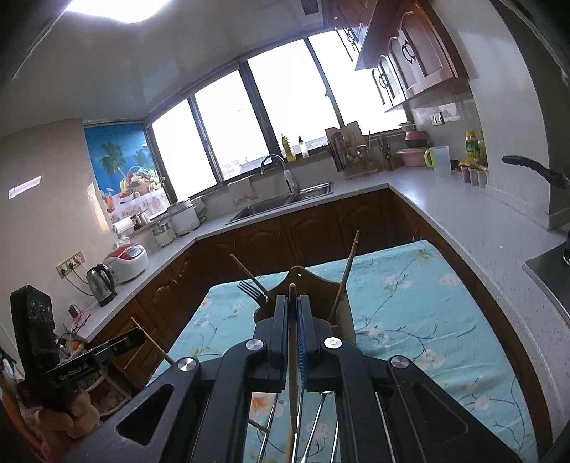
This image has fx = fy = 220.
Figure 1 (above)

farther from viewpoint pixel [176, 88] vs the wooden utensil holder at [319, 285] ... pixel [176, 88]
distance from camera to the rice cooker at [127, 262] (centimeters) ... 106
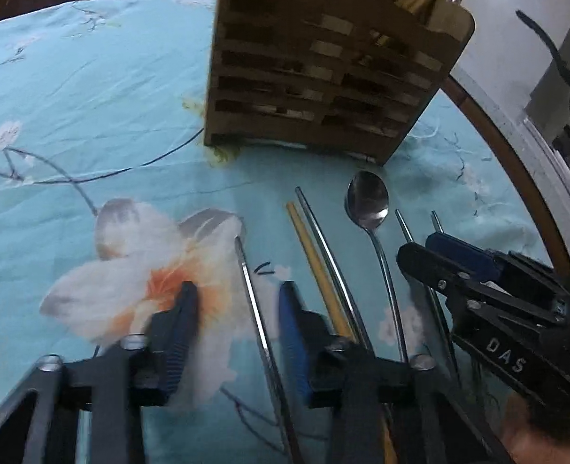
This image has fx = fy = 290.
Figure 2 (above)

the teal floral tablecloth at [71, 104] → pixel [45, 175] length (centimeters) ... 7
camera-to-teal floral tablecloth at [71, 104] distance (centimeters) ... 15
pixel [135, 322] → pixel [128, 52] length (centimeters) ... 23
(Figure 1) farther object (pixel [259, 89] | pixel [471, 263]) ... pixel [259, 89]
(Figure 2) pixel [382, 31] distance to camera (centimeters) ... 12
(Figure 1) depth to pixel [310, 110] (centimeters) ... 167
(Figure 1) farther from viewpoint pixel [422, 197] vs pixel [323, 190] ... pixel [323, 190]
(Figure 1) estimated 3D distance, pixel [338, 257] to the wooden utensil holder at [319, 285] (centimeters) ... 111
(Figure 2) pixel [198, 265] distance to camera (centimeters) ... 13
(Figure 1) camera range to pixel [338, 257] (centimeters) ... 142
